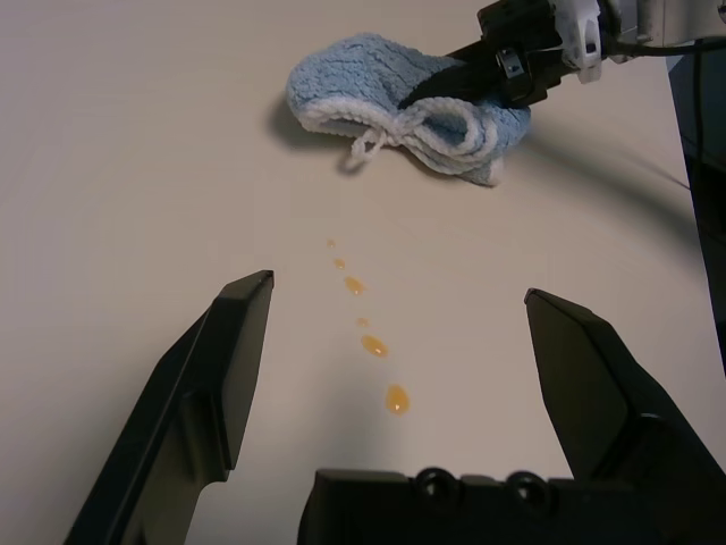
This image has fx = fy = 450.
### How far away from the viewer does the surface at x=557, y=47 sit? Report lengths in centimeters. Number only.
27.5

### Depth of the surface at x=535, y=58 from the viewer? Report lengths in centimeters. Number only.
28.0

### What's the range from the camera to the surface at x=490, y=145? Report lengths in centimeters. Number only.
29.1

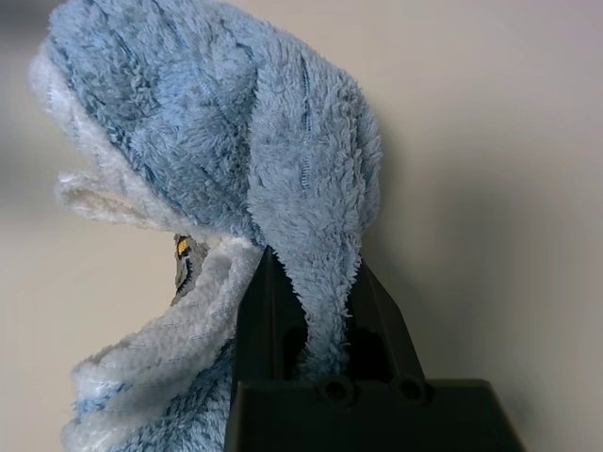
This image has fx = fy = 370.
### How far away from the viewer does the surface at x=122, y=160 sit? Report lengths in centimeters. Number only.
10.4

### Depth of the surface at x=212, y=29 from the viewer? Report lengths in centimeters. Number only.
10.7

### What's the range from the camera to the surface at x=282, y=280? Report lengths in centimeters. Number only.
10.0

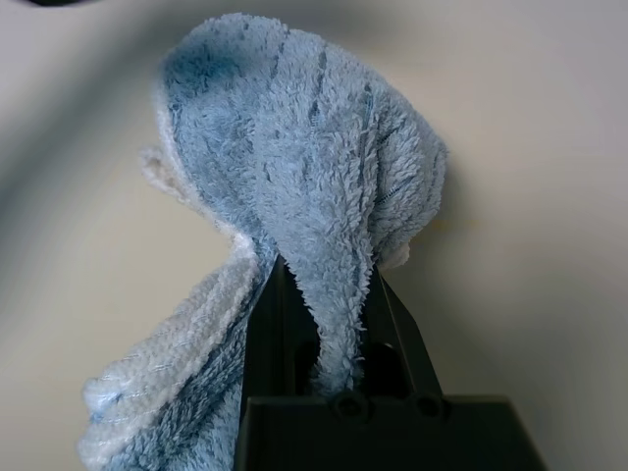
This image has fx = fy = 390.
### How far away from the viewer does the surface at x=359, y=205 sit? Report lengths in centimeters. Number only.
10.8

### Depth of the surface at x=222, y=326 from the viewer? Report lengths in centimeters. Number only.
10.6

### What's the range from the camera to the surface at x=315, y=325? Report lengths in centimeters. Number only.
9.3

